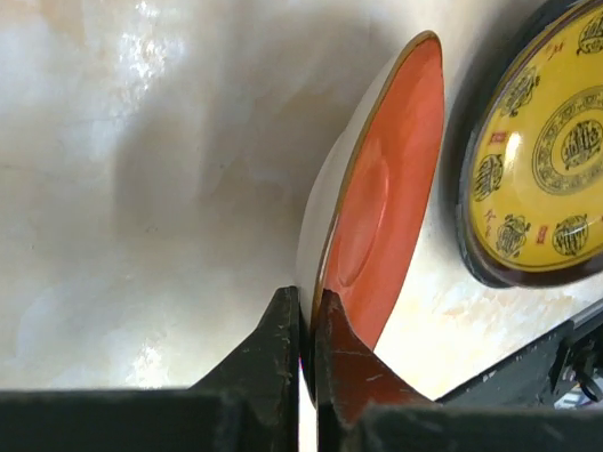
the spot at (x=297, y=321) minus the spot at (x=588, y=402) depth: -15.8 inches
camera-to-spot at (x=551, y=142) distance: 9.4 inches
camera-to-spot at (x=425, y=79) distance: 6.4 inches
